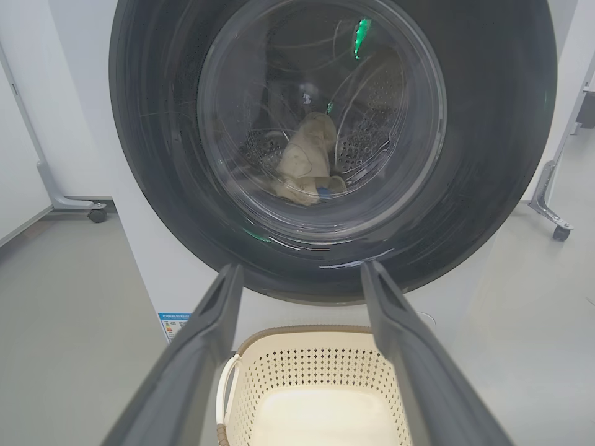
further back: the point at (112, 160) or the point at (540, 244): the point at (540, 244)
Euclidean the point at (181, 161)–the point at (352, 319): 37 centimeters
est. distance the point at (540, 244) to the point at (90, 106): 145 centimeters
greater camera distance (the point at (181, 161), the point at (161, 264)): the point at (161, 264)
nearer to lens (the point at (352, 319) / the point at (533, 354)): the point at (352, 319)
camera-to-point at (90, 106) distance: 36 centimeters
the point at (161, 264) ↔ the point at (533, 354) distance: 84 centimeters
